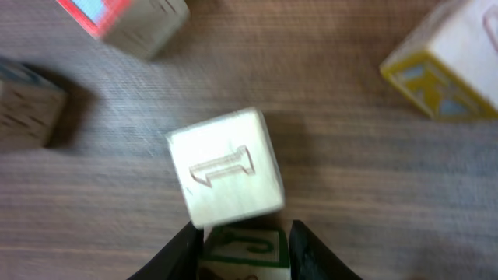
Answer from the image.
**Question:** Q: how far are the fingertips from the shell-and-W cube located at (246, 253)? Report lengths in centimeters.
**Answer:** Estimated at 1.2 centimeters.

